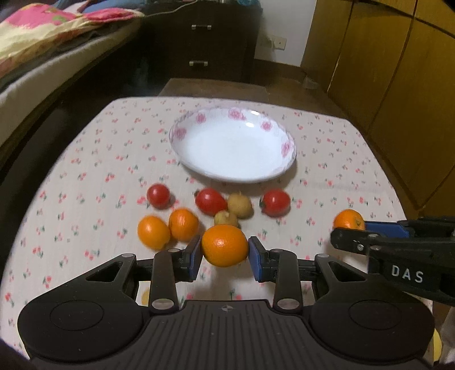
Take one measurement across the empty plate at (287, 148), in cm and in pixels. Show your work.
Physical span: about 18.4 cm
Edges: (169, 142), (295, 147)
Span in pixels = sqrt((295 - 169)^2 + (147 - 142)^2) = 126 px
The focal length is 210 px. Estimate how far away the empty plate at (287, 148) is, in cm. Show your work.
Depth = focal length * physical span / span in pixels = 210 * 18.4 / 126 = 30.7 cm
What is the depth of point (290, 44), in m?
1.20
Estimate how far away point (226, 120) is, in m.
0.36
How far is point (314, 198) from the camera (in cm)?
28.8
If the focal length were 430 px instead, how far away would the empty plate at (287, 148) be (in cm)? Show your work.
Depth = focal length * physical span / span in pixels = 430 * 18.4 / 126 = 62.8 cm
